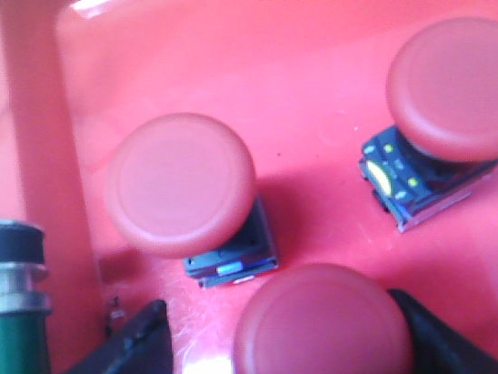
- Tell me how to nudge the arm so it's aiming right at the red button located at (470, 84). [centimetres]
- 4.5 cm right, 6.0 cm up
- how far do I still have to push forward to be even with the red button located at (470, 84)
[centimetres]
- 1.5 cm
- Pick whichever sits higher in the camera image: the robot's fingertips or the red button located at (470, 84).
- the red button located at (470, 84)
